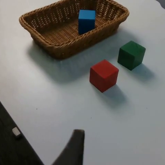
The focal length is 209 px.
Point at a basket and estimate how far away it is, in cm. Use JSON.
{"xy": [53, 45], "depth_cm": 52.7}
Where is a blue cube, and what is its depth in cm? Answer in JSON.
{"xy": [87, 20], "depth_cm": 61.8}
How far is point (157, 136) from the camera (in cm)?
43.5
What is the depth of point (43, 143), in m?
0.417
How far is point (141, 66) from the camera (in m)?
0.577
